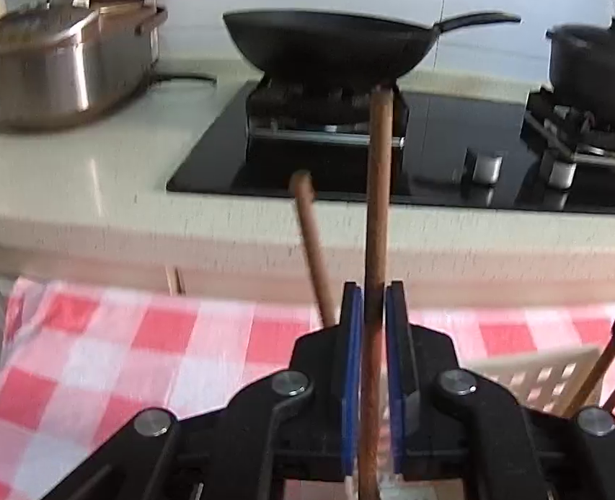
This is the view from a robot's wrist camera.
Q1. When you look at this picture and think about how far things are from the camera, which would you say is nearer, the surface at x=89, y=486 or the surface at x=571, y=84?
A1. surface at x=89, y=486

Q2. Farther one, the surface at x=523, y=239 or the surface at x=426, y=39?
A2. surface at x=426, y=39

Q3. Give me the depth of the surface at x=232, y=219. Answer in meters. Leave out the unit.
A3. 0.414

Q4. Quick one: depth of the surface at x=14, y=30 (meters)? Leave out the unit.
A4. 0.491

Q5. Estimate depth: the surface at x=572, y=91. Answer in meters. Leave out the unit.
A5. 0.557

